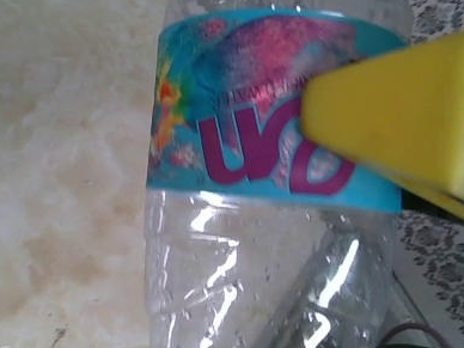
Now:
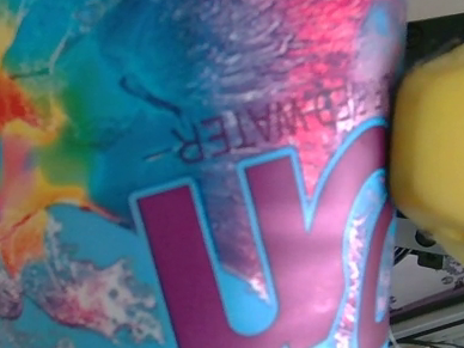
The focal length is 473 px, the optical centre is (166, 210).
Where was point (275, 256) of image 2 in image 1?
moved
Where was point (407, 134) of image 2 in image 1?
moved
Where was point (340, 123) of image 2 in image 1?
moved
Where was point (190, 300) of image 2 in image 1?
moved
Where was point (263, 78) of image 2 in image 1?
moved
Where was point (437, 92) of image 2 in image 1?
moved
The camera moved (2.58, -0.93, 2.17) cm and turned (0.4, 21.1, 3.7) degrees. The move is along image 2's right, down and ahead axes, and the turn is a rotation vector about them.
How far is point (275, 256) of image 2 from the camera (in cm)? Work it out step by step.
Same point in image 1: it moved, so can't triangulate
Depth by eye: about 5.6 cm
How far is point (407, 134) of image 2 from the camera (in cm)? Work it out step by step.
Same point in image 1: it moved, so can't triangulate
Depth by eye: about 5.5 cm
